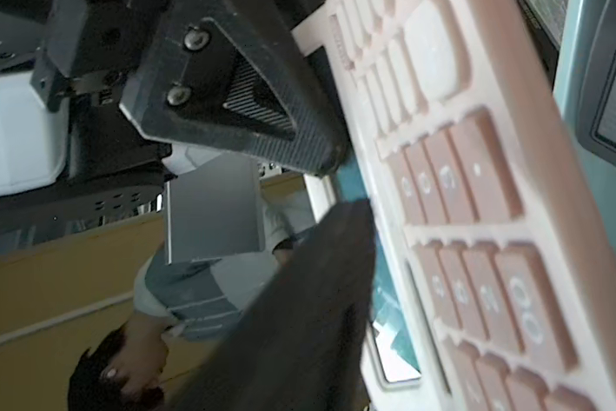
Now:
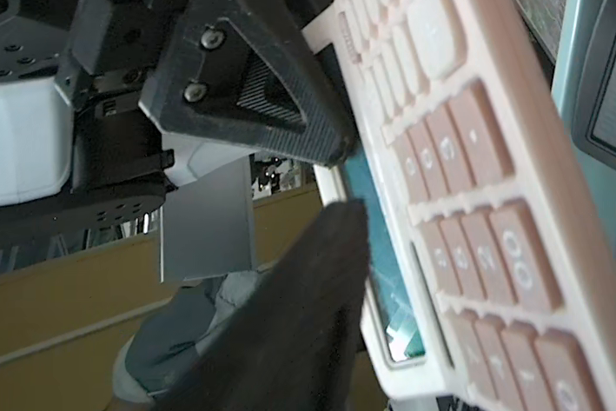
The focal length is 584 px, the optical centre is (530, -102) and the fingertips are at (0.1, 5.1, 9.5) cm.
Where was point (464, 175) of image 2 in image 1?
[465, 207]
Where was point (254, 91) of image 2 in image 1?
[240, 93]
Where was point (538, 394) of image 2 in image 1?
out of view
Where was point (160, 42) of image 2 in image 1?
[140, 42]
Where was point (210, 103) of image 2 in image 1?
[195, 107]
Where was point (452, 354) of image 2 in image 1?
[449, 382]
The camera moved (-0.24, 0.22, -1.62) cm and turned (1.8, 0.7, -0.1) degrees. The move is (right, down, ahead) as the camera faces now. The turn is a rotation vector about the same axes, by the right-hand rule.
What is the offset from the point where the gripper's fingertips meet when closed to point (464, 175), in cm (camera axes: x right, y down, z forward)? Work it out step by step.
In image 1: (465, 207)
Lens distortion: small
Corrected for the turn = (465, 207) rotated by (-1.8, -0.7, 0.1) degrees = (456, 231)
Shift in y = 231 - 175 = 56 px
Pixels from centre = 231 - (-102) = 333 px
Depth = (focal length * move down - pixels from centre * move ahead) / shift = (584 * 0.22 - 333 * (-1.62)) / 56 = (128.48 - (-539.46)) / 56 = 667.94 / 56 = 11.9 cm
Right of the camera: about -1.4 cm
Down from the camera: about 5.3 cm
Offset = (right, down, depth) - fingertips = (-1.4, 5.3, 11.9) - (0.1, 5.1, 9.5) = (-1.5, 0.2, 2.4) cm
Is that point where the fingertips would close? no
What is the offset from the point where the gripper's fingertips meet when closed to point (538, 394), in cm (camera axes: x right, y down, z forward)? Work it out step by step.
In image 1: out of view, so can't triangulate
Depth by eye: about 10.3 cm
Right of the camera: about 0.1 cm
Down from the camera: about 8.2 cm
Offset = (right, down, depth) - fingertips = (0.1, 8.2, 10.3) - (0.1, 5.1, 9.5) = (0.0, 3.1, 0.8) cm
Is that point where the fingertips would close? no
